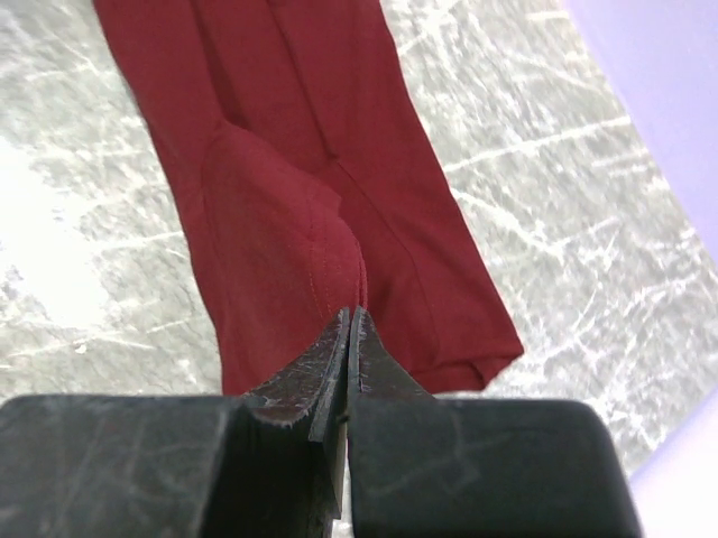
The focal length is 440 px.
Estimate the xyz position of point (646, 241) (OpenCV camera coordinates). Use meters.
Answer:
(0.335, -0.030, 0.524)

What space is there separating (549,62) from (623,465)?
18.33 inches

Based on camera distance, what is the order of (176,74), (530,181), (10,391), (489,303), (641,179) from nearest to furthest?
(10,391) < (176,74) < (489,303) < (530,181) < (641,179)

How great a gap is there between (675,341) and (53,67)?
69.9 centimetres

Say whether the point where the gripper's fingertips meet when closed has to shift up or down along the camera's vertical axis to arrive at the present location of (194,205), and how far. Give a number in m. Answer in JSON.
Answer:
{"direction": "up", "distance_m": 0.071}

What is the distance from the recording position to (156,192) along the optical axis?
1.244ft

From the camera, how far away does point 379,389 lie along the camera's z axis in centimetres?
8.2

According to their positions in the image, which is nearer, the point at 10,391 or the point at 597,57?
the point at 10,391

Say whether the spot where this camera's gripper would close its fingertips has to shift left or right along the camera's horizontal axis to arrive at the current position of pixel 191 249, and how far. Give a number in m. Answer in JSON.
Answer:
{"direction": "left", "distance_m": 0.147}

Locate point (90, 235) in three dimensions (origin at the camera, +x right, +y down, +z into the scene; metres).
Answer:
(-0.229, -0.025, 0.361)

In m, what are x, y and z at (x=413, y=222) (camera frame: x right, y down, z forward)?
(0.045, -0.043, 0.434)

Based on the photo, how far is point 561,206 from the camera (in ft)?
1.62

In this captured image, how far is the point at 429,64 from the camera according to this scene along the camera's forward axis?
18.49 inches

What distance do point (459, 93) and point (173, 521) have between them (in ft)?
1.66

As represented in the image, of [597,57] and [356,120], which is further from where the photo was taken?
[597,57]

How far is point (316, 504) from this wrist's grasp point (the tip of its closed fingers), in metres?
0.08

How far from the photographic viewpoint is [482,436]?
32 millimetres

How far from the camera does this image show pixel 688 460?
1.614 feet

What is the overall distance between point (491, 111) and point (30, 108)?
43.5 centimetres

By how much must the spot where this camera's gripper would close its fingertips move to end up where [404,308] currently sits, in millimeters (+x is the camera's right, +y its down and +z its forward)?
(40, 22, 272)

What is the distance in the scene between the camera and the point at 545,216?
48.7cm

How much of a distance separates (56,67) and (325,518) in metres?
0.44

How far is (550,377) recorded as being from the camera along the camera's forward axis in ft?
1.53

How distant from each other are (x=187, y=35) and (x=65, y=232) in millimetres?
205

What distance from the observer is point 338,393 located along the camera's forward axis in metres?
0.08

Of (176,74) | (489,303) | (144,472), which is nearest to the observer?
(144,472)

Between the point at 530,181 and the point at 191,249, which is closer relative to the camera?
the point at 191,249
